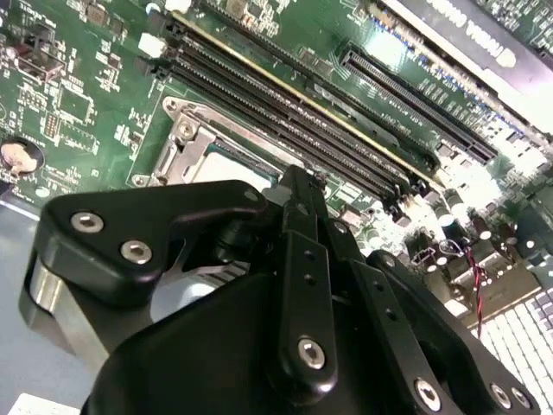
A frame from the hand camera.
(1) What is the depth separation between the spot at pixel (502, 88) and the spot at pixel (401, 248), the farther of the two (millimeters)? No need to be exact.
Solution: 130 mm
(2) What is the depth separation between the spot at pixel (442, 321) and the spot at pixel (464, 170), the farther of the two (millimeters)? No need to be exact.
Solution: 85 mm
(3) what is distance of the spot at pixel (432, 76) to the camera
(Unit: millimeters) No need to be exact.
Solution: 155 mm
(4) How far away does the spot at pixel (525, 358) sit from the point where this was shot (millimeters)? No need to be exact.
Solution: 171 mm
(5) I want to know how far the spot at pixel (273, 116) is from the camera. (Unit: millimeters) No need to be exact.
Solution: 172 mm
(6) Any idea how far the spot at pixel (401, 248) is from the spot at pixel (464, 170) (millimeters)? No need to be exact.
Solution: 63 mm
